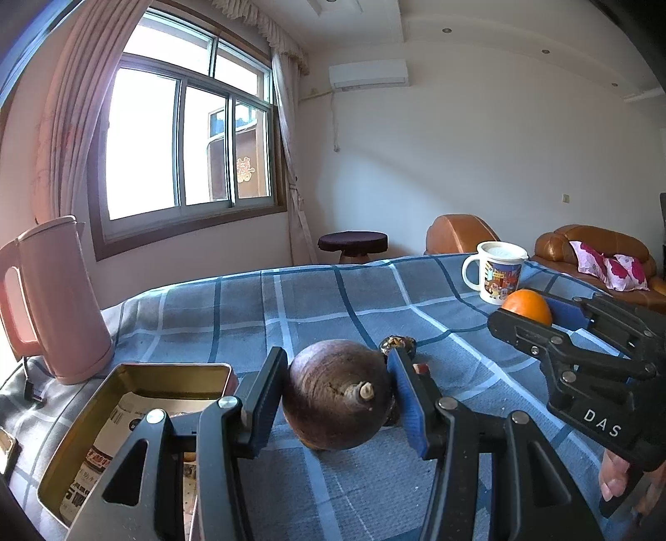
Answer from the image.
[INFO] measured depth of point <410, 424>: 3.1 in
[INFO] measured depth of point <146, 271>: 39.6 in
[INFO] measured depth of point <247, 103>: 65.6 in
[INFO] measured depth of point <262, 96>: 76.1 in
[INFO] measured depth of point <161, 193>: 44.9 in
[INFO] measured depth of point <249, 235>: 74.1 in
